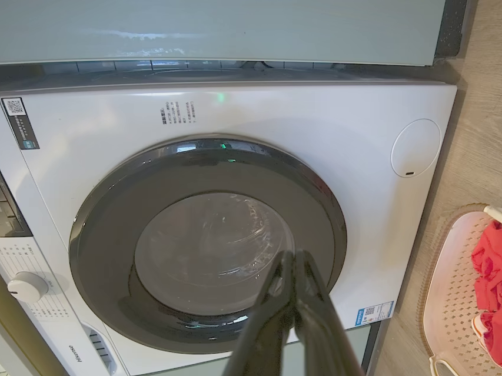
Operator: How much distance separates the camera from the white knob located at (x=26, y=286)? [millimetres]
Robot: 464 mm
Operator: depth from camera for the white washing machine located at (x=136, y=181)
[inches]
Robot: 16.2 in
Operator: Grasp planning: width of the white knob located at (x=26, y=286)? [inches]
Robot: 2.1 in
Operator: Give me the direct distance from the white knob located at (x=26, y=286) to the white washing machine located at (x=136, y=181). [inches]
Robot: 11.0 in
